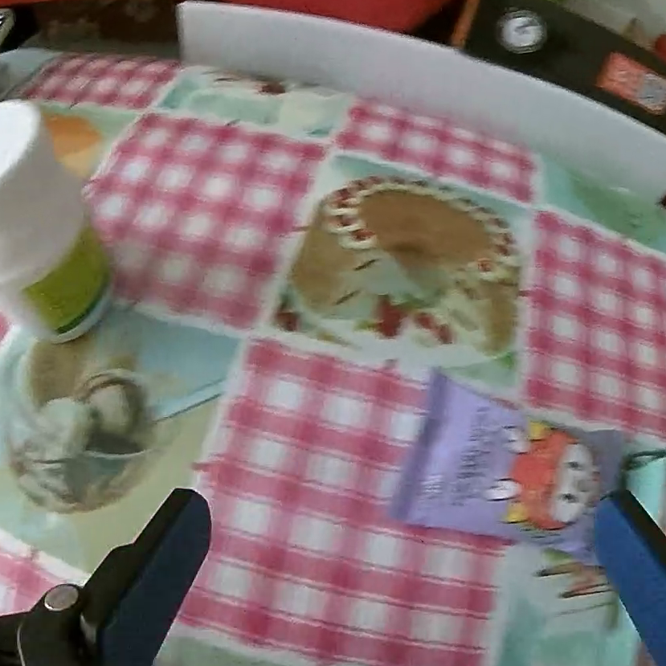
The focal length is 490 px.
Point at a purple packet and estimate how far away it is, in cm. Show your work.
Position in the image: (483, 467)
Endpoints: (492, 535), (529, 418)
Size in pixels = √((529 − 492)² + (535 − 418)²) = 123 px
Real size ≈ 4.8 cm
Depth = focal length × real size / size in pixels = 490 × 4.8 / 123 = 19.1 cm
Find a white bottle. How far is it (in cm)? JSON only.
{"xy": [6, 203], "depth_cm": 11.1}
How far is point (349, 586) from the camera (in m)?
0.17
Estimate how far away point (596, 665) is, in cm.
17.1
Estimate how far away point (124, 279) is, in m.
0.21
